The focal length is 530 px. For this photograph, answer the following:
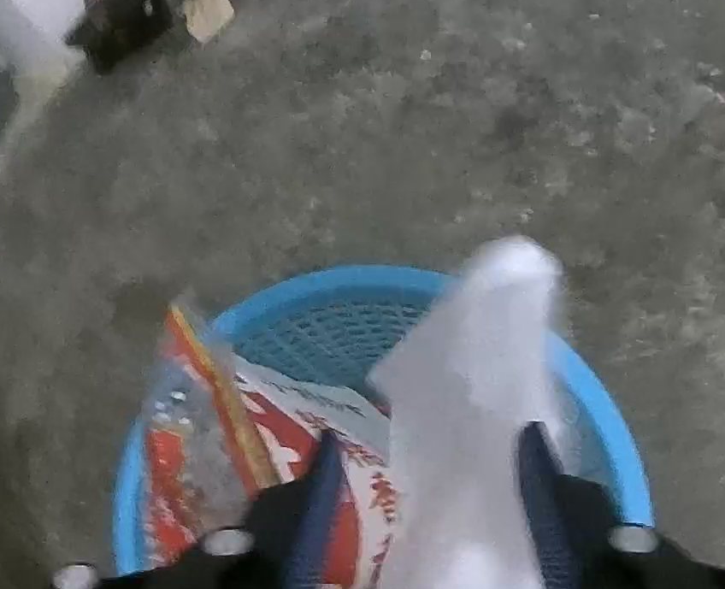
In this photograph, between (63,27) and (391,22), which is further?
(63,27)

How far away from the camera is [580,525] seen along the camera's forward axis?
3.19 inches

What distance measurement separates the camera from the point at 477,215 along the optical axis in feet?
1.586

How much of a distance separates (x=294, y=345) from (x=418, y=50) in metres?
0.472

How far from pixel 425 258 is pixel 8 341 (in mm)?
616

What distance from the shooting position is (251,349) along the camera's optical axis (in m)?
0.265

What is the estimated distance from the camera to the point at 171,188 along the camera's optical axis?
2.079ft

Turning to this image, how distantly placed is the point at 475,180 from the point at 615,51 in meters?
0.248

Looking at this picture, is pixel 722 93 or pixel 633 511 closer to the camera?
pixel 633 511

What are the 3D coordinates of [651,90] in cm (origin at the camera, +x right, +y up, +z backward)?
(30.7, 22.8, -48.0)

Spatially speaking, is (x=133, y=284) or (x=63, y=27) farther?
(x=63, y=27)

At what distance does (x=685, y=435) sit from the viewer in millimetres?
351

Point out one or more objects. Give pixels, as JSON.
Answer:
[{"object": "blue mesh waste basket", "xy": [610, 424]}, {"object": "crumpled white plastic sheet", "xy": [474, 433]}]

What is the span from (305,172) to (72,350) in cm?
36.5

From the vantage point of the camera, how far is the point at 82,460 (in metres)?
0.524

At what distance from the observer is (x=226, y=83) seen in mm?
688

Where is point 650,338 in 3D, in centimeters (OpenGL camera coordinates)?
(23.8, -3.6, -39.0)

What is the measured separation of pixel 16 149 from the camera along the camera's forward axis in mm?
862
